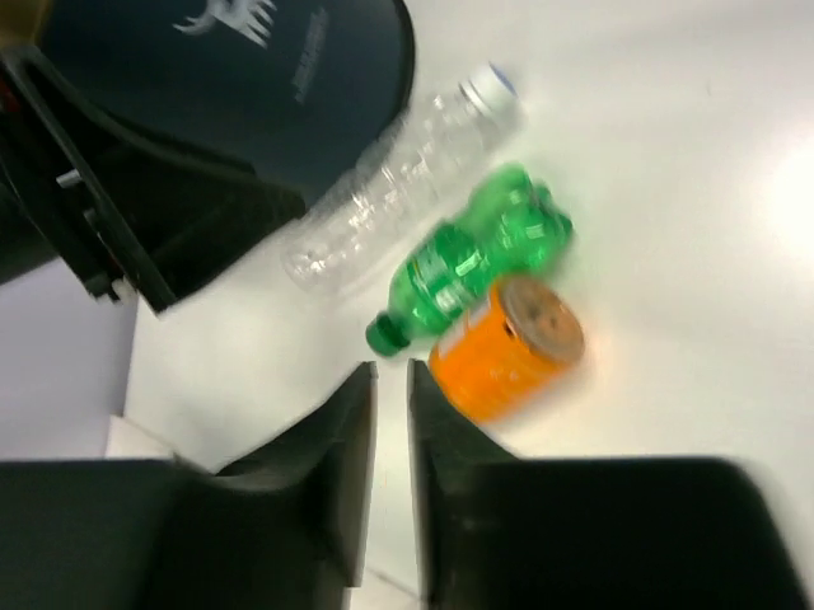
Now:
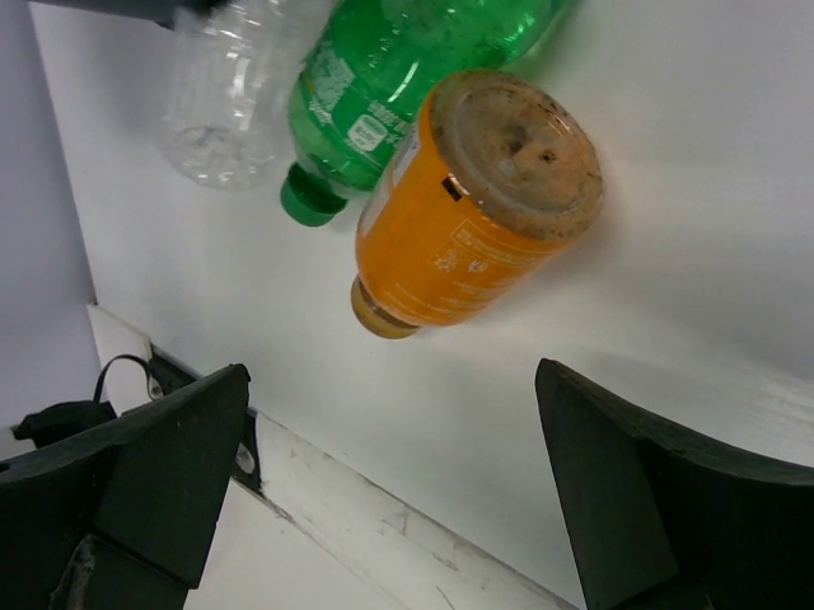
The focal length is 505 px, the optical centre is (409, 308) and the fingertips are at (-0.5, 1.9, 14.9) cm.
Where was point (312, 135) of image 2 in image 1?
[409, 296]
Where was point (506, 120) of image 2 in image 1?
[530, 301]
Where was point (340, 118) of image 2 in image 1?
[432, 288]
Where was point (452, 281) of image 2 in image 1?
[497, 385]
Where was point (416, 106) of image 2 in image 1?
[482, 287]
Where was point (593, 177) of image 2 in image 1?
[578, 336]
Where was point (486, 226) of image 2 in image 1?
[524, 353]
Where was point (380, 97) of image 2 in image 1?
[459, 279]
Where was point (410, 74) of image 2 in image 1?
[478, 270]
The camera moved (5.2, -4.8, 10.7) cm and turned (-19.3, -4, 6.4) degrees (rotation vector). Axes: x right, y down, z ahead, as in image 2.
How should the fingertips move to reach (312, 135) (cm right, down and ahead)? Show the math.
Same point in image 1: (409, 296)
Lens distortion: small
Without the rotation = (409, 296) rotated by (19.3, 4, -6.4) degrees = (434, 116)
Shift in x = 434 - 312 = 122 px
Pixels from centre = 434 - 409 = 25 px
Depth = (focal length * move right - pixels from centre * move ahead) / shift = (505 * 5.2 - 25 * 10.7) / 122 = (2626 - 267.5) / 122 = 2358.5 / 122 = 19.3 cm
Right of the camera = (x - centre x) * depth / focal length = (312 - 409) * 19.3 / 505 = -3.7 cm
Down from the camera = (y - centre y) * depth / focal length = (135 - 308) * 19.3 / 505 = -6.6 cm
From the fingertips = (right, down, depth) - fingertips = (-3.7, -6.6, 19.3) - (-0.5, 1.9, 14.9) = (-3.2, -8.5, 4.4) cm
Is that point where the fingertips would close? no
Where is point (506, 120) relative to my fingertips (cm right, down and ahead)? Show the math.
Same point in image 1: (530, 301)
Lens distortion: small
Without the rotation = (530, 301) rotated by (19.3, 4, -6.4) degrees = (566, 104)
Shift in x = 566 - 506 = 60 px
Pixels from centre = 566 - 409 = 157 px
Depth = (focal length * move right - pixels from centre * move ahead) / shift = (505 * 5.2 - 157 * 10.7) / 60 = (2626 - 1679.9) / 60 = 946.1 / 60 = 15.8 cm
Right of the camera = (x - centre x) * depth / focal length = (506 - 409) * 15.8 / 505 = 3.0 cm
Down from the camera = (y - centre y) * depth / focal length = (120 - 308) * 15.8 / 505 = -5.9 cm
From the fingertips = (right, down, depth) - fingertips = (3.0, -5.9, 15.8) - (-0.5, 1.9, 14.9) = (3.5, -7.8, 0.9) cm
Is that point where the fingertips would close? no
